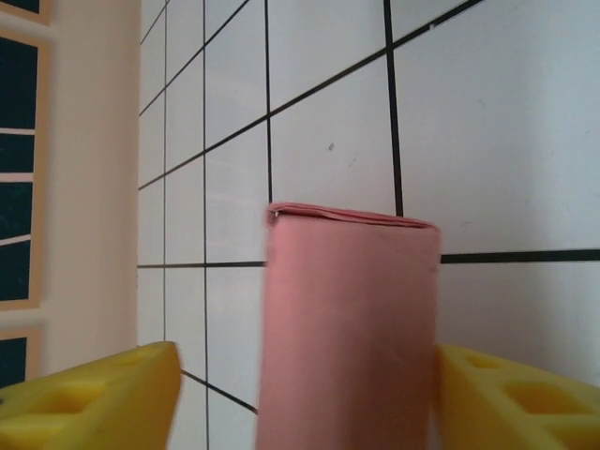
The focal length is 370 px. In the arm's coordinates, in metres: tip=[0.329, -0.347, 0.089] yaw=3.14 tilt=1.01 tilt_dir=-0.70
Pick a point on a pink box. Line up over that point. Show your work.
Pink box: pixel (351, 320)
Going straight down, the gripper lands at: (303, 362)
Error right in the image ≈ 0.014 m
Error up in the image ≈ 0.012 m
Image right, in the arm's axes = (cos(yaw), sin(yaw)) = (cos(3.14), sin(3.14)) = (-1.000, 0.002)
Image up, in the arm's axes = (-sin(yaw), cos(yaw)) = (-0.002, -1.000)
Move = error right × image right + error up × image up = 0.014 × (-1.000, 0.002) + 0.012 × (-0.002, -1.000) = (-0.014, -0.012) m
Target = tip + move = (0.329, -0.347) + (-0.014, -0.012) = (0.315, -0.359) m
Length of the move = √((-0.014)² + (-0.012)²) = 0.018 m
Lined up already (within 0.02 m)? 0.018 < 0.02, so yes
